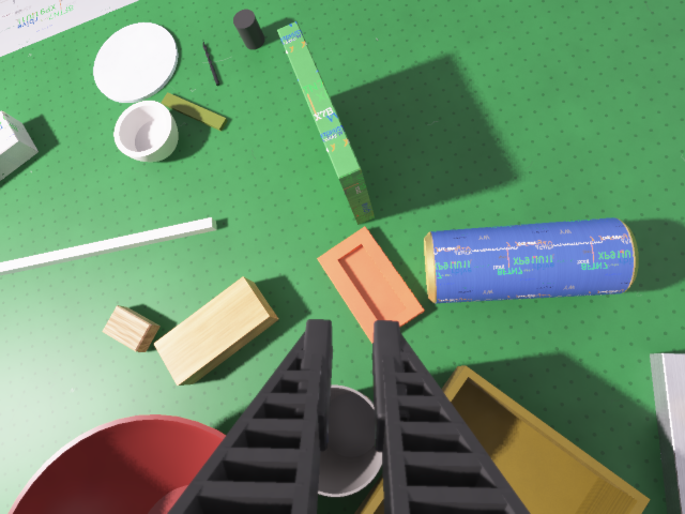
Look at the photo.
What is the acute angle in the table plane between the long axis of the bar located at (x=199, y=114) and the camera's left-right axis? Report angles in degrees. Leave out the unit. 29
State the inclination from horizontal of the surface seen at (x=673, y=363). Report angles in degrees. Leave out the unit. 0
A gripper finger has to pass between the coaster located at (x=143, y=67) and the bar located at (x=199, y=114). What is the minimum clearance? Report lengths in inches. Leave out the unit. 0.5
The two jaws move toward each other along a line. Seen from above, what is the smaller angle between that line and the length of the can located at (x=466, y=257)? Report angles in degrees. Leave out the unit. 3
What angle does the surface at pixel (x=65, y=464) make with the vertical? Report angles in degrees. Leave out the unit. 24
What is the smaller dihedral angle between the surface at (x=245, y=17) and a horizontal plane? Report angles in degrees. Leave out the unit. 0
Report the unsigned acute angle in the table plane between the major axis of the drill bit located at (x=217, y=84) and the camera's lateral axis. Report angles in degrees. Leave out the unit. 69
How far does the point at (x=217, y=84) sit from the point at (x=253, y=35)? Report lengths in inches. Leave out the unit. 2.2
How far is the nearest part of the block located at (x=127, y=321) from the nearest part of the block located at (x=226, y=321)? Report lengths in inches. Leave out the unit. 0.6
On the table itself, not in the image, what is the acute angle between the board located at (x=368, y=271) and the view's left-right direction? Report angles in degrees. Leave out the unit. 57
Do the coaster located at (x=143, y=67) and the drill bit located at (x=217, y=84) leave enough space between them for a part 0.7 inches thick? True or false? True
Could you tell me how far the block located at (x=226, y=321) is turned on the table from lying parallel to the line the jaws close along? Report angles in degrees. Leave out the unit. 37
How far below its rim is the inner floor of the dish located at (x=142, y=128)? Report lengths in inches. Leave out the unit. 0.7
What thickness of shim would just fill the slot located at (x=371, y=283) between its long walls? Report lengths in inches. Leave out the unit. 0.9
